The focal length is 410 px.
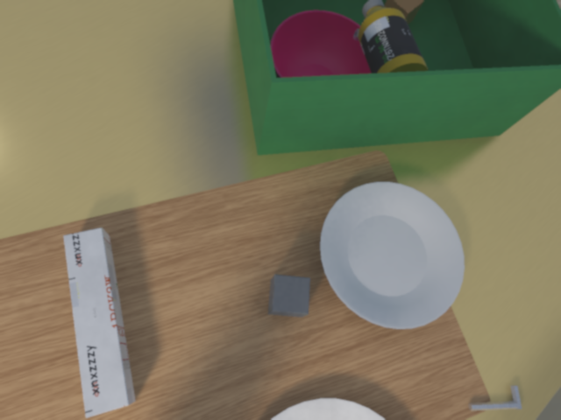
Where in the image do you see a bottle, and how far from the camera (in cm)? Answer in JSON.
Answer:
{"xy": [388, 40], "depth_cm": 51.4}

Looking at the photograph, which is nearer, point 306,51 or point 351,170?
point 351,170

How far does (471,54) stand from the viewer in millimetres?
702

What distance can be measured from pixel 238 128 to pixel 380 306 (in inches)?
12.62

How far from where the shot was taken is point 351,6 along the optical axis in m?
0.71

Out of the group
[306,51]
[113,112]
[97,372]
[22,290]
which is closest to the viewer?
[97,372]

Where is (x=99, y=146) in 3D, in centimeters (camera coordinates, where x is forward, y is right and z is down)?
(56.0, -24.9, -8.7)

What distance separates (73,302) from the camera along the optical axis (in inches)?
17.91

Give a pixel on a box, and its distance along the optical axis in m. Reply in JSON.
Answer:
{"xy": [98, 323], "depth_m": 0.452}

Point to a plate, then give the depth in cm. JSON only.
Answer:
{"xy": [392, 255], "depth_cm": 56.4}

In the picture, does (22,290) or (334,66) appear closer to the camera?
(22,290)

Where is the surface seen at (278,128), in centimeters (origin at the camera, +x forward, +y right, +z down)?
(52.5, -0.3, -10.6)

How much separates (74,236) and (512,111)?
0.61m

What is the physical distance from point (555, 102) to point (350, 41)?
1.254 feet

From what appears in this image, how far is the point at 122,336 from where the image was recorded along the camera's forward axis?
0.47 meters

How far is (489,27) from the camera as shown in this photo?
2.142 feet

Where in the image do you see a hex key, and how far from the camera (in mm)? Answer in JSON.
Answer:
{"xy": [500, 404], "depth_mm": 514}

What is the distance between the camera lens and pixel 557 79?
521 mm

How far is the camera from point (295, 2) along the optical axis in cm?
69.2

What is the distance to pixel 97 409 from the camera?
42.4 centimetres

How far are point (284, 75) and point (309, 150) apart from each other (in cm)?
12.4
